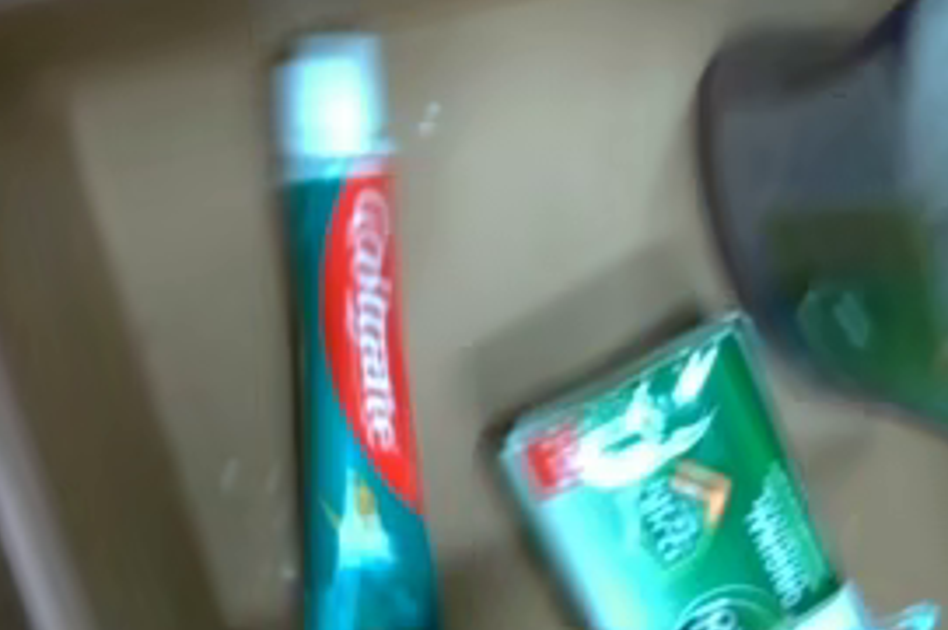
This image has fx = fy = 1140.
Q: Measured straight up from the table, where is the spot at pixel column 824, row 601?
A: approximately 3.1 cm
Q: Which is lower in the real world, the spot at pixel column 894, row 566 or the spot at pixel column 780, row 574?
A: the spot at pixel column 894, row 566
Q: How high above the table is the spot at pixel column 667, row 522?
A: approximately 3.1 cm
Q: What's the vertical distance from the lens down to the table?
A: approximately 24.7 cm
